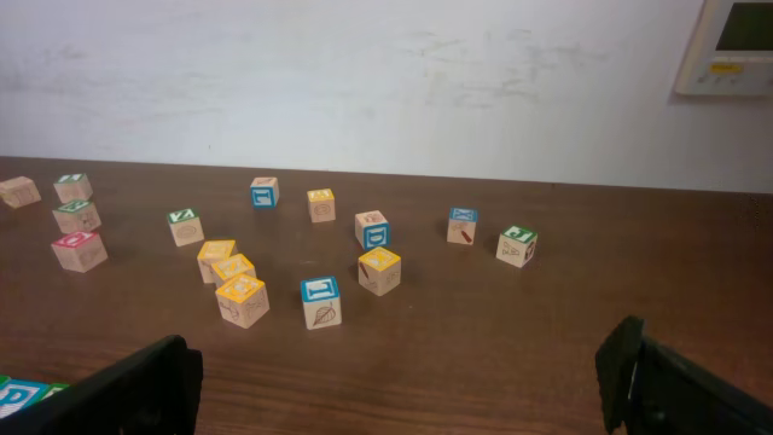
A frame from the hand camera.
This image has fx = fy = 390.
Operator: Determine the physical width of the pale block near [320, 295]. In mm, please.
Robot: Best guess: 29 mm.
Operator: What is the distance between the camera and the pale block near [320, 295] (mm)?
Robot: The pale block near [320, 295] sits about 325 mm away.
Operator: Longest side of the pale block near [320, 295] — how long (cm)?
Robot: About 4.2 cm, I think.
